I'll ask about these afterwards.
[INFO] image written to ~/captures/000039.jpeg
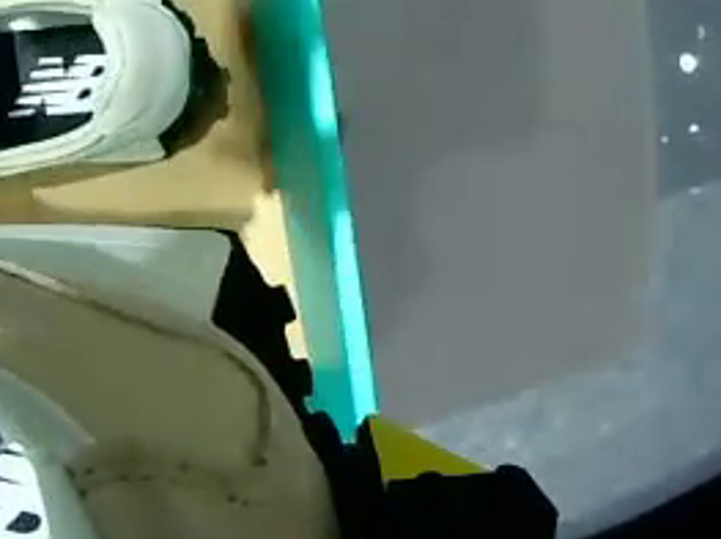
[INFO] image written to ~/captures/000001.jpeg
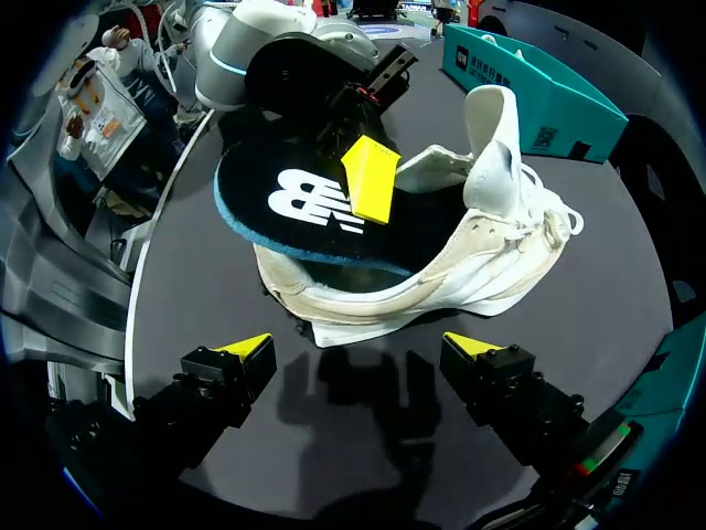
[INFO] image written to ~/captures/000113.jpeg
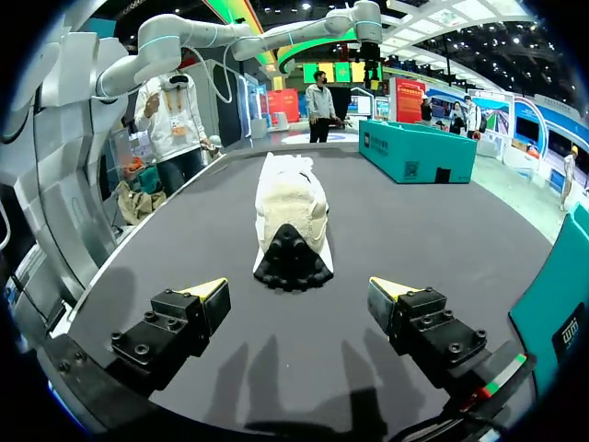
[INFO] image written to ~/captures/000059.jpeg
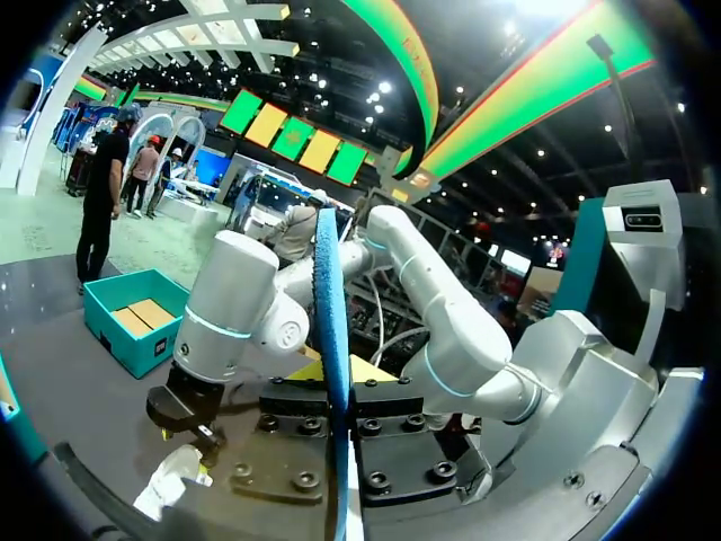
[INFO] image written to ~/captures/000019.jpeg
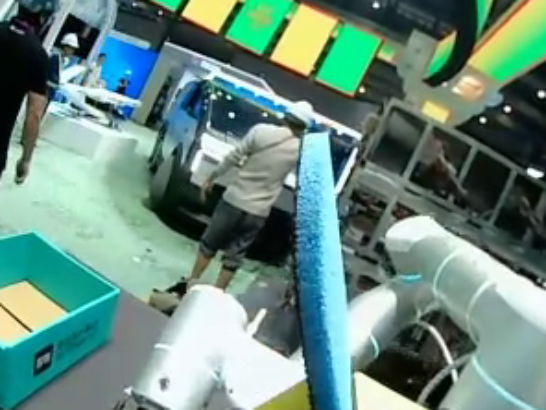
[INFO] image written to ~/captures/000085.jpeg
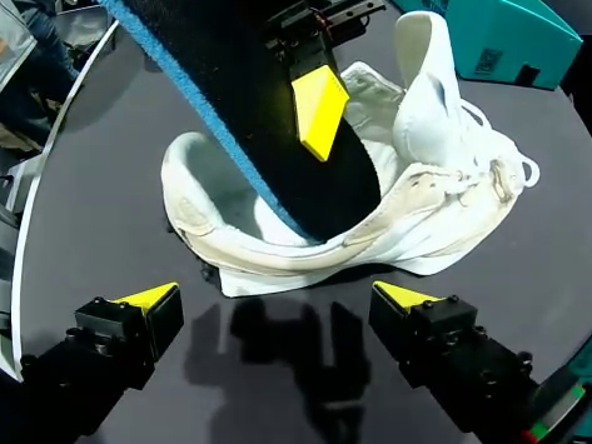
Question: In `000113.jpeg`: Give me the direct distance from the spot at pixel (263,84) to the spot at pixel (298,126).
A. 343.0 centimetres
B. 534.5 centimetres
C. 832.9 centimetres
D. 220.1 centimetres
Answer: D

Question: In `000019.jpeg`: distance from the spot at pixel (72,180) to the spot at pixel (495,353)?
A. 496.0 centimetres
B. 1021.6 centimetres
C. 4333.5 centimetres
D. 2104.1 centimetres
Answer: A

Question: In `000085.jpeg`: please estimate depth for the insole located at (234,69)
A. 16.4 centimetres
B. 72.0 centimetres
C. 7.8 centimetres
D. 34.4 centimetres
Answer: C

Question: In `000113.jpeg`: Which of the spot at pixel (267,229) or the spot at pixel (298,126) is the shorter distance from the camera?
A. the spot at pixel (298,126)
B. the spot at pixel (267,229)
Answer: B

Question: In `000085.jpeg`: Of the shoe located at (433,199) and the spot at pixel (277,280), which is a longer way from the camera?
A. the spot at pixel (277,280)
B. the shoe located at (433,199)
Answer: A

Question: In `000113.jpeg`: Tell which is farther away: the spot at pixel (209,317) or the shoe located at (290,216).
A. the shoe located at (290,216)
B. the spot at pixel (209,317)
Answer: A

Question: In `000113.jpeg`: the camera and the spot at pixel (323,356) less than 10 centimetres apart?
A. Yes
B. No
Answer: B

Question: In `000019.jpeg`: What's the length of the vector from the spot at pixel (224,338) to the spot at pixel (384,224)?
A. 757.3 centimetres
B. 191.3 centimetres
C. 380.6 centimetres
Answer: B

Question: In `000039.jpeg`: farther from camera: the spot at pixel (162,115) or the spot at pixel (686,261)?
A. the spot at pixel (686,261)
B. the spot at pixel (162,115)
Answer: A

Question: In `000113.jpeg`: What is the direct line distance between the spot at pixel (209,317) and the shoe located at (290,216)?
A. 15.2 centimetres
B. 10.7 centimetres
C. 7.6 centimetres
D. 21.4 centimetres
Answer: B

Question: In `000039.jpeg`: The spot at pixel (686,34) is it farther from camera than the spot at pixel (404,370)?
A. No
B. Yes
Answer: B

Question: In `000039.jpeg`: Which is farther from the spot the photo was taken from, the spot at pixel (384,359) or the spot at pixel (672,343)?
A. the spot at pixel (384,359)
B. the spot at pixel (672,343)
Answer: B

